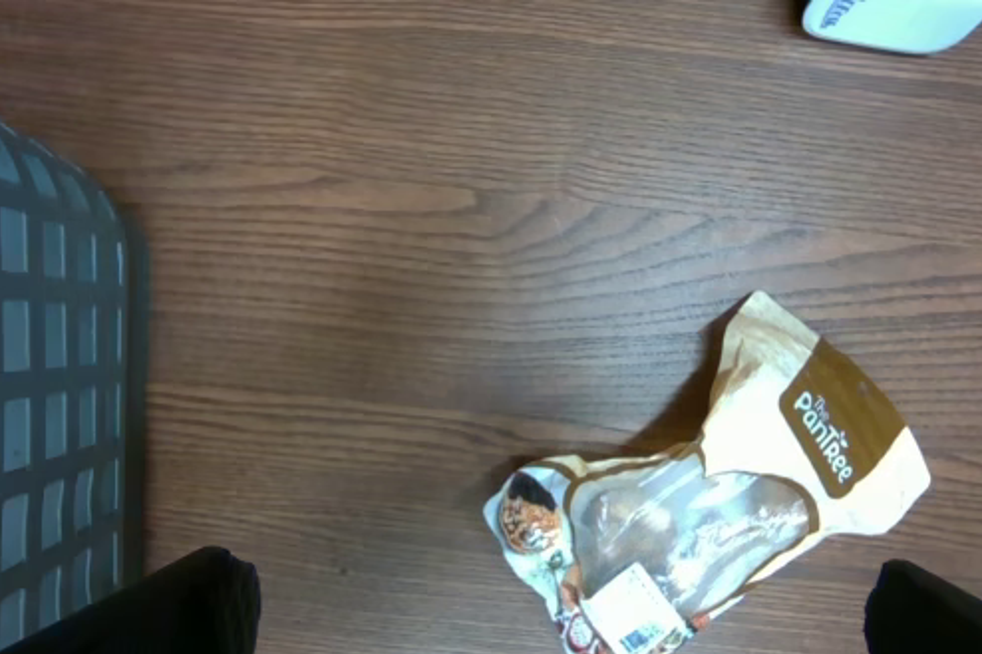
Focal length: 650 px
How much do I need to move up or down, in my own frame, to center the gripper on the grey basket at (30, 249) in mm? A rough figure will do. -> Up: 5 millimeters.
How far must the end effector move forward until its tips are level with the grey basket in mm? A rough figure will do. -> 161 millimeters.
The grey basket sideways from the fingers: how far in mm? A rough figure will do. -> Left: 196 millimeters.
